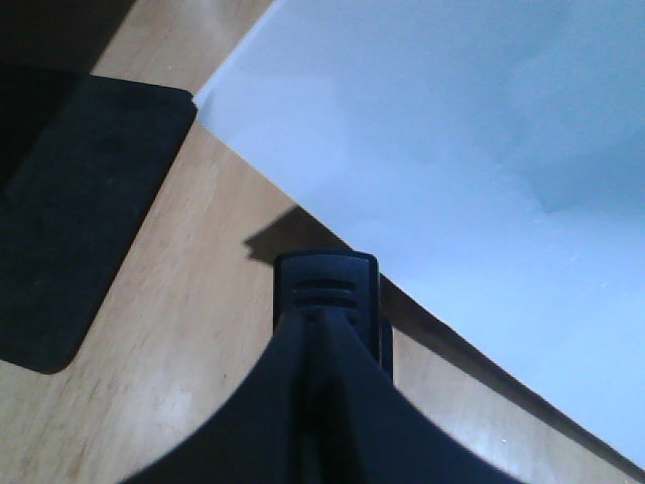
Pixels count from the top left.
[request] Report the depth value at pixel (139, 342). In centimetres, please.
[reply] 25.1 cm
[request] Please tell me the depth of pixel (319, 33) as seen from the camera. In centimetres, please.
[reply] 18.5 cm
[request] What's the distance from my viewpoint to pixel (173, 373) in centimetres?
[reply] 24.0 cm
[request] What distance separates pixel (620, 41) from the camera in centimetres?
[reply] 16.4 cm
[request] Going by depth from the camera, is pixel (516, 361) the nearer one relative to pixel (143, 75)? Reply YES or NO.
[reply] YES
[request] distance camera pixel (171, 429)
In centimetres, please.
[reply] 23.0 cm
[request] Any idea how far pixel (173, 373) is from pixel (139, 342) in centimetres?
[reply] 2.6 cm
